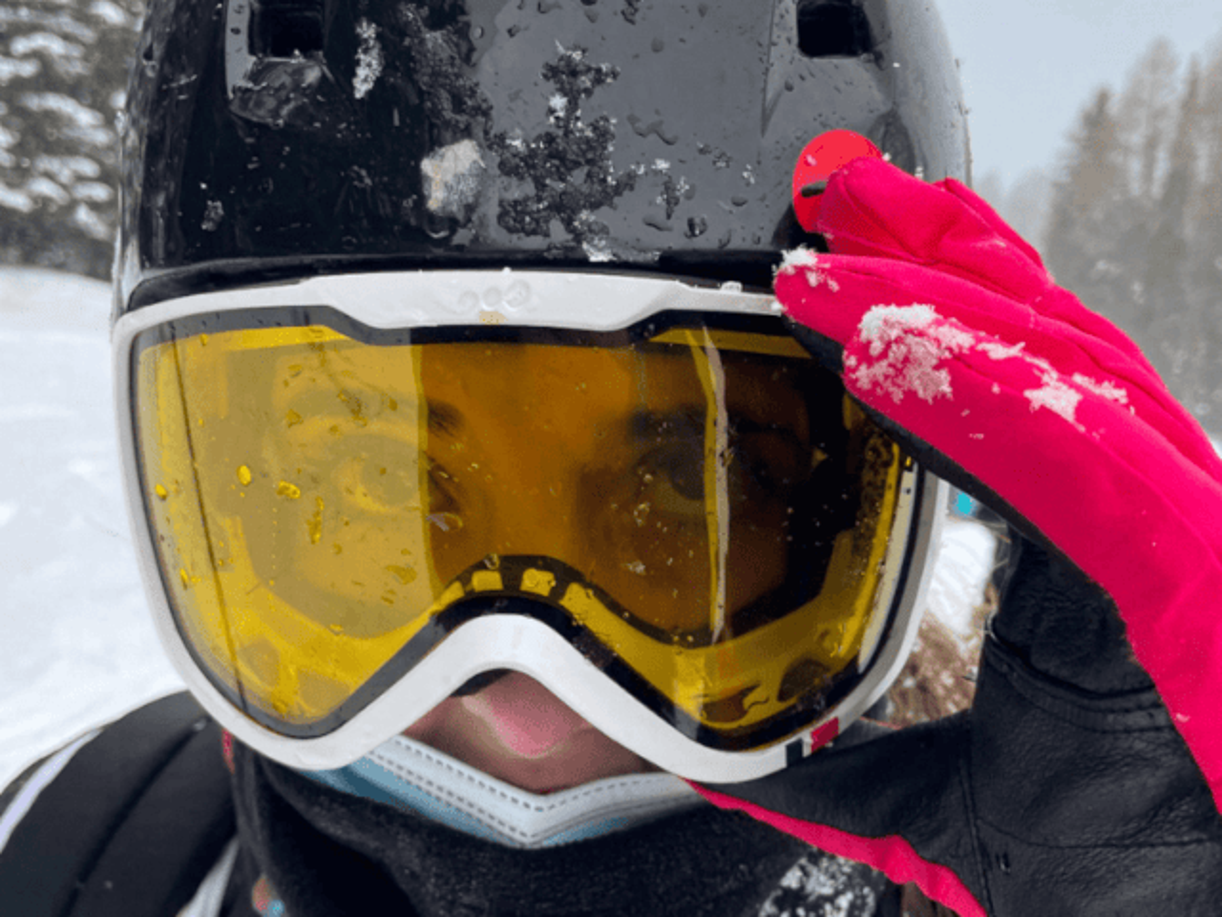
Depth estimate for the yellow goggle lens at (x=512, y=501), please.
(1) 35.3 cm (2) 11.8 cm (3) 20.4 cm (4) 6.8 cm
3
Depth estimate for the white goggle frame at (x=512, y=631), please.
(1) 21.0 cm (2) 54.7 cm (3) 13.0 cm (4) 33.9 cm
1
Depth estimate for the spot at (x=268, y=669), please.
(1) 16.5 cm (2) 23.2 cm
2
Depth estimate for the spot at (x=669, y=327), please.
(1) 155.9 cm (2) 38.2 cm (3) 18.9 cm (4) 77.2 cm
3
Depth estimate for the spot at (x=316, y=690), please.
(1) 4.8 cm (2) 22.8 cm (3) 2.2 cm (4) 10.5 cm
2
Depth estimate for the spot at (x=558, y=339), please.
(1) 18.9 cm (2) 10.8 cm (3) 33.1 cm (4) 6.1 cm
1
